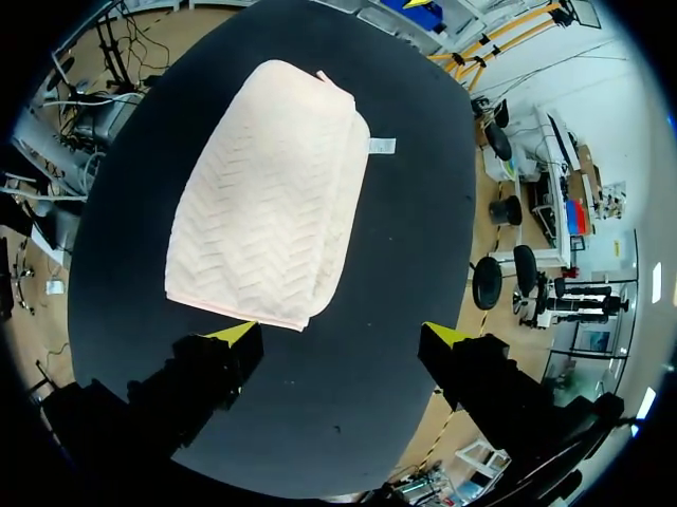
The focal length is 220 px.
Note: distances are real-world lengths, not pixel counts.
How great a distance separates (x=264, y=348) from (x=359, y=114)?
1.197 ft

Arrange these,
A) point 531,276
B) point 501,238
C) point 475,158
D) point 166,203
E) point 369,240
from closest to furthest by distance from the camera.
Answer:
point 166,203, point 369,240, point 475,158, point 531,276, point 501,238

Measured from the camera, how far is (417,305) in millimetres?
342

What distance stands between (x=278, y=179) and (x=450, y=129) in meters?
0.407

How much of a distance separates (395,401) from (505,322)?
204.2cm

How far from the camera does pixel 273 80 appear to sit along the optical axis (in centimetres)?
22.8

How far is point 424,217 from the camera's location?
1.180ft

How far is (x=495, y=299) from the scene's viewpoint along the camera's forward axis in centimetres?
102.3

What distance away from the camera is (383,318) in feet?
1.038

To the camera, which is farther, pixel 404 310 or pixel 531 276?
pixel 531 276

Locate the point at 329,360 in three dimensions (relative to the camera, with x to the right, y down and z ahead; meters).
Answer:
(-0.020, 0.151, 0.281)

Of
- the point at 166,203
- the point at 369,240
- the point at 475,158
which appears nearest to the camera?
the point at 166,203

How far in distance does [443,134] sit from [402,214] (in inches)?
9.37

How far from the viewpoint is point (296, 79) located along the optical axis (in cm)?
24.2

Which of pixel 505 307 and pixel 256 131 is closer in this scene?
pixel 256 131

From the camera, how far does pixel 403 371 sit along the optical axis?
32.6cm

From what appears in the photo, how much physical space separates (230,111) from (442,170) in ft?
1.239

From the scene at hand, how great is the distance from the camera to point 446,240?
37.7cm

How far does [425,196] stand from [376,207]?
10.7cm

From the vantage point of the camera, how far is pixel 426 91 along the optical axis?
0.399 metres

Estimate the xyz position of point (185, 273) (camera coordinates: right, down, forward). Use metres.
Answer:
(-0.158, 0.022, 0.182)

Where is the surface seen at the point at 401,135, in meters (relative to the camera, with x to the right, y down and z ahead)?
(0.104, -0.208, 0.354)

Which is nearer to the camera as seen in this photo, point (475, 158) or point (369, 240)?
point (369, 240)
